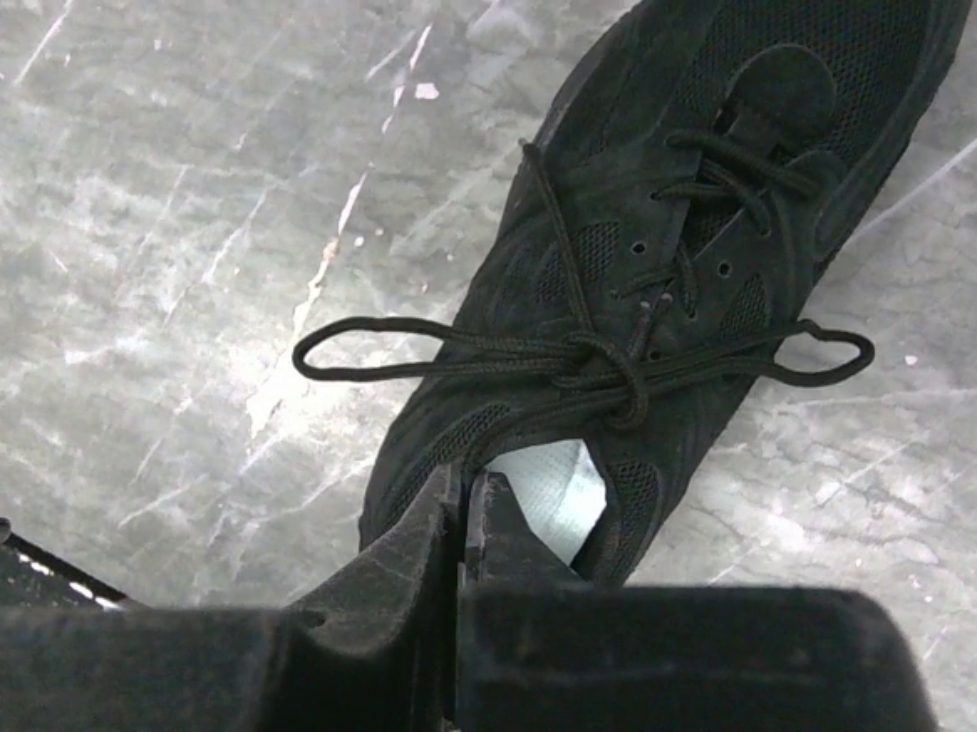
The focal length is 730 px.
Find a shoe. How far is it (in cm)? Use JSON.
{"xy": [713, 151], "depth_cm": 19.0}
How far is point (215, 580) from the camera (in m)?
0.322
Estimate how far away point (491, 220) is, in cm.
27.2
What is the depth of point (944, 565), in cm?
27.9
